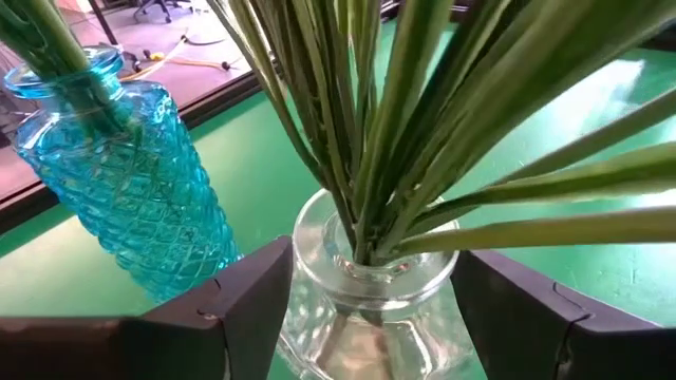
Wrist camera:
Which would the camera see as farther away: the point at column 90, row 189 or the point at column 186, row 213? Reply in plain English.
That's the point at column 186, row 213.
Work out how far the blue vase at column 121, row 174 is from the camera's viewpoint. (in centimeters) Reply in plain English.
The depth is 12.2 centimeters.
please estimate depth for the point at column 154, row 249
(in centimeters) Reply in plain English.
14.3 centimeters or so.
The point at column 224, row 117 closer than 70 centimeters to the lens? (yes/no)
Yes.
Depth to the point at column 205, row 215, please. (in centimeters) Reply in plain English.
The camera is 15.3 centimeters from the point at column 205, row 215.
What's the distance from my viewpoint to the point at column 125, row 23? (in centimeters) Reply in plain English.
350.5 centimeters, roughly.
